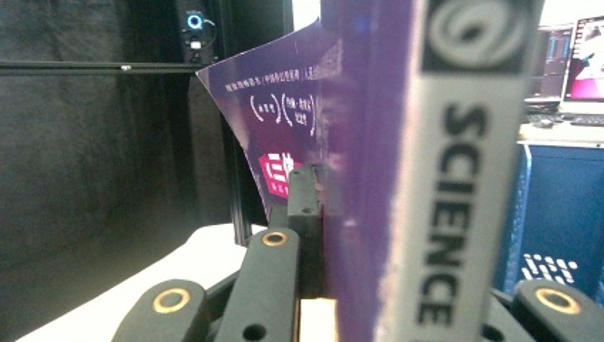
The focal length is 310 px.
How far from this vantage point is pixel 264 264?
0.225ft

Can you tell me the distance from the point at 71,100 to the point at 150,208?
20.80 inches

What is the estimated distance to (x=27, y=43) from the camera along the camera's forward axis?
3.109 feet

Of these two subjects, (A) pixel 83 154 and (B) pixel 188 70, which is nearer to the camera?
(A) pixel 83 154

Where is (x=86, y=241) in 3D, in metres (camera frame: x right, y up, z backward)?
(-0.814, -0.268, -1.162)

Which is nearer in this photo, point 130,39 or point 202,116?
point 130,39

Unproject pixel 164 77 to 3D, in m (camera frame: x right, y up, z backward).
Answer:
(-0.604, 0.410, -1.360)

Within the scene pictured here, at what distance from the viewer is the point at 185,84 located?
146.7 cm

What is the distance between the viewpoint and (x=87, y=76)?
109.8 cm

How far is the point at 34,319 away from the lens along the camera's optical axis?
106.5 centimetres

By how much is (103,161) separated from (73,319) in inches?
32.42

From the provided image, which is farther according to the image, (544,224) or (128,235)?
(128,235)

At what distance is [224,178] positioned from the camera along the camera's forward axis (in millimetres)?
1667

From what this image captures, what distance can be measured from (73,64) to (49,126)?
22.1 centimetres

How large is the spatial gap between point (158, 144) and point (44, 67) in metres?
0.494

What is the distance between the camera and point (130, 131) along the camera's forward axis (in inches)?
49.27

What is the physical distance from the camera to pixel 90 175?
1145 millimetres

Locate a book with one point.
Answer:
(399,143)
